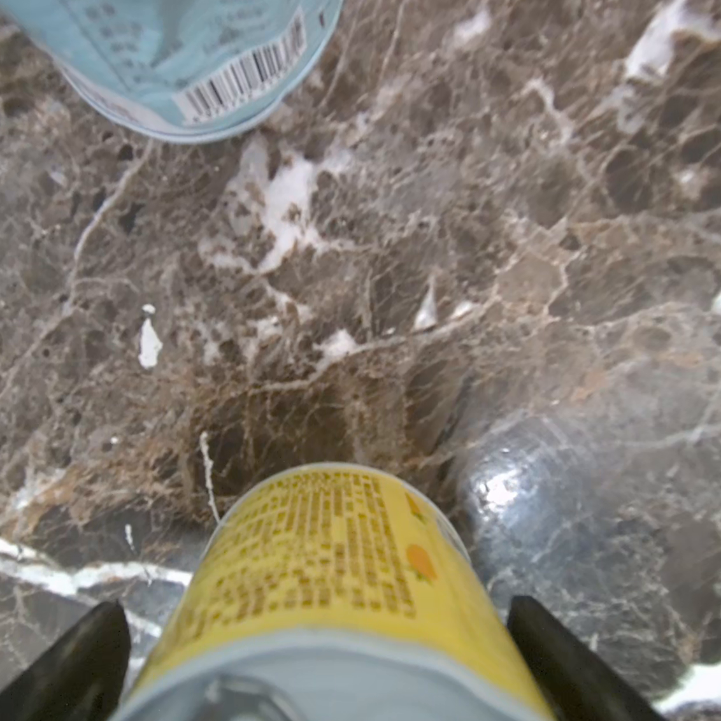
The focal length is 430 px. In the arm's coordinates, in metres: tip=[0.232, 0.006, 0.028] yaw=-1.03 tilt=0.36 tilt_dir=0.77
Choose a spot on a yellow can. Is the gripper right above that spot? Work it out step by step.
Yellow can: at (320, 562)
Spot straight below the gripper: (317, 570)
Offset right in the image ≈ 0.003 m
Offset up in the image ≈ 0.025 m
Image right, in the arm's axes = (cos(yaw), sin(yaw)) = (cos(-1.03), sin(-1.03)) = (0.515, -0.857)
Image up, in the arm's axes = (-sin(yaw), cos(yaw)) = (0.857, 0.515)
Move = offset right * image right + offset up * image up = 0.003 * (0.515, -0.857) + 0.025 * (0.857, 0.515) = (0.023, 0.010) m
New position = tip + move = (0.232, 0.006) + (0.023, 0.010) = (0.255, 0.016) m
Length of the move = sqrt(0.023^2 + 0.010^2) = 0.025 m
Lined up (within 0.02 m)? 0.025 >= 0.02, so no
